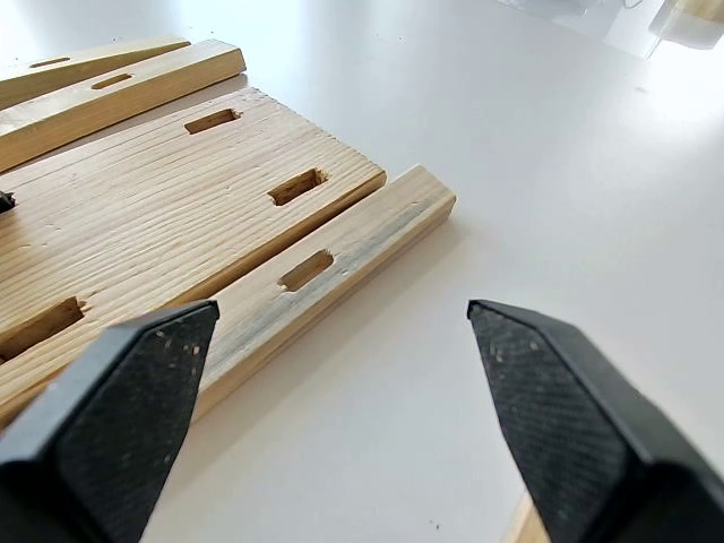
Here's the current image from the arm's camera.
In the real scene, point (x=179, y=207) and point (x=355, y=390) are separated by 12.1cm, point to point.
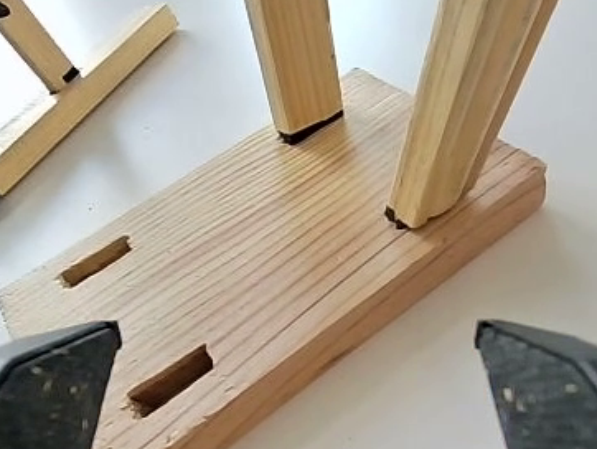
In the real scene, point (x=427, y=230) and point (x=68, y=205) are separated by 22.5cm, point to point.
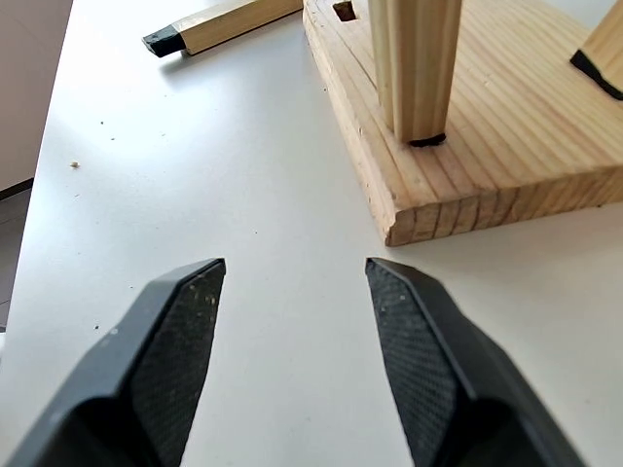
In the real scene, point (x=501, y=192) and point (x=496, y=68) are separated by 8.8cm, point to point.
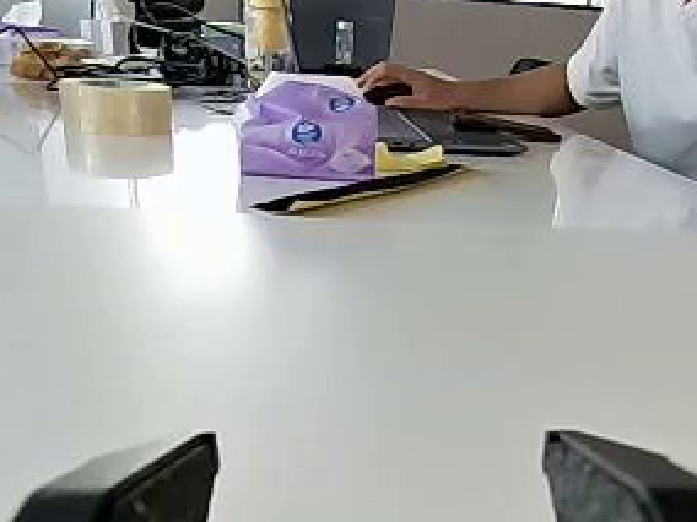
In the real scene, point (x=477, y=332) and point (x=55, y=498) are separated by 27.1cm, point to point.
